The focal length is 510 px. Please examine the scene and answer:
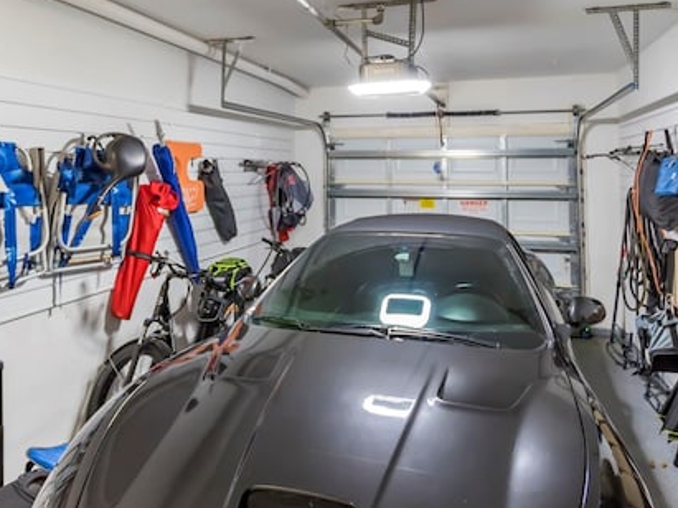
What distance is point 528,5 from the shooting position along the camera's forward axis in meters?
3.60

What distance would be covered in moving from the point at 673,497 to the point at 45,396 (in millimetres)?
3723

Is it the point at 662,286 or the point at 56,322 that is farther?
the point at 662,286

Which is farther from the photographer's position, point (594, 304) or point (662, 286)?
point (662, 286)

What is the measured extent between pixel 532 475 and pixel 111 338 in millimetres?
3188

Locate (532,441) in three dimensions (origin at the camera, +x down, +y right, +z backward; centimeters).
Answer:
(51, 53, -147)

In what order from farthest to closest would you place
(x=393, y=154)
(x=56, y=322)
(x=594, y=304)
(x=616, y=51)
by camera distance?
(x=393, y=154) > (x=616, y=51) > (x=56, y=322) > (x=594, y=304)

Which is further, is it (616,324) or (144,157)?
(616,324)

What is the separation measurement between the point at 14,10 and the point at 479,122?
5141mm

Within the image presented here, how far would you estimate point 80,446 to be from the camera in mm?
1599

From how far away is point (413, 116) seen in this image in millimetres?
6651

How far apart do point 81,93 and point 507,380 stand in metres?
3.14

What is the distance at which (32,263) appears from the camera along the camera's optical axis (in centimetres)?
292

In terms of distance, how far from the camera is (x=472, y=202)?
21.3 ft

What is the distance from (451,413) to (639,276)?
14.4ft

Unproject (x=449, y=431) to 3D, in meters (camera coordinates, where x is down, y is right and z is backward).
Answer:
(0.49, 0.31, -1.49)

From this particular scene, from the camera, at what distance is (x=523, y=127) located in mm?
6246

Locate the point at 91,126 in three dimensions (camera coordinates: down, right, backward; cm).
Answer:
(-88, -170, -341)

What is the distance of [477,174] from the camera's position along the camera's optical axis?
645 cm

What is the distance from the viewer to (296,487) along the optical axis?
1314mm

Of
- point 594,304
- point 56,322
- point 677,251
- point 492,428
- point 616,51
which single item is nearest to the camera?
point 492,428

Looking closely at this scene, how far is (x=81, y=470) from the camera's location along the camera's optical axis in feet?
4.84

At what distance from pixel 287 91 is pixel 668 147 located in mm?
4260
